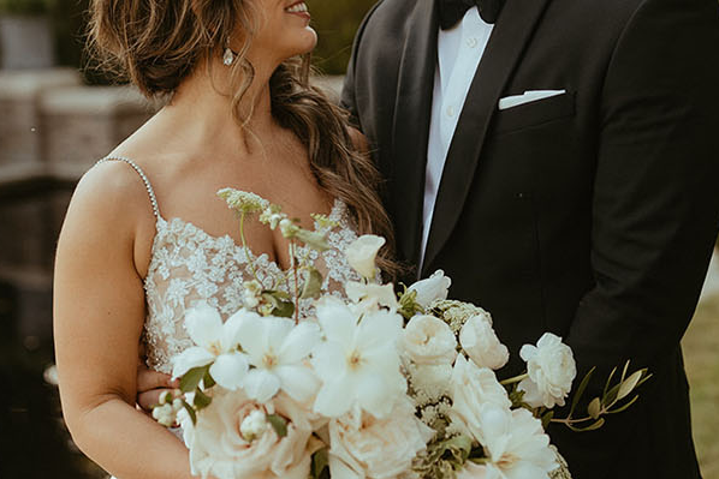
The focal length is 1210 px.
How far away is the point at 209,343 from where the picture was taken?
1.44 m

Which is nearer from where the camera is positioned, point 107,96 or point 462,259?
point 462,259

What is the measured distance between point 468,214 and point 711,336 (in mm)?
4593

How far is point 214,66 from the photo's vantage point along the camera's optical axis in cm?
212

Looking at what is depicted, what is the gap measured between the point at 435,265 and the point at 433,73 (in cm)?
38

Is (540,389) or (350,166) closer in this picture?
(540,389)

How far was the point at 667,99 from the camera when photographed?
71.2 inches

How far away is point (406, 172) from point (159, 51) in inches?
18.9

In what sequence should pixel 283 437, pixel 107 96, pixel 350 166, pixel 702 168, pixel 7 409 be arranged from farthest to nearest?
1. pixel 107 96
2. pixel 7 409
3. pixel 350 166
4. pixel 702 168
5. pixel 283 437

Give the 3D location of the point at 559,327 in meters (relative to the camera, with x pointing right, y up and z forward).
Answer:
(0.32, -0.14, 1.94)

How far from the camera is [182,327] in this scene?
6.37 feet

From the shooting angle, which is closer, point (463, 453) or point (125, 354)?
point (463, 453)

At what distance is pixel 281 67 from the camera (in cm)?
234

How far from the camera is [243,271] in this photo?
6.45 ft

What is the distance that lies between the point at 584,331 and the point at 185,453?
2.06ft

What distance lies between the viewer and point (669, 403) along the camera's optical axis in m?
2.05

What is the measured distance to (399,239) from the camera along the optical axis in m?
2.18

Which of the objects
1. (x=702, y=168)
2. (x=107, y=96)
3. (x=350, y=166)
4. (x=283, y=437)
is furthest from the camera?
(x=107, y=96)

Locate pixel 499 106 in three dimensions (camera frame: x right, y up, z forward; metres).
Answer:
(0.23, 0.22, 1.95)

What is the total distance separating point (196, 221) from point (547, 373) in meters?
0.67

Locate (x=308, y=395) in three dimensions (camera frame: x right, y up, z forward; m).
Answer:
(-0.06, -0.18, 1.41)

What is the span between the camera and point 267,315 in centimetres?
154

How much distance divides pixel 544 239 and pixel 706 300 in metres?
5.29
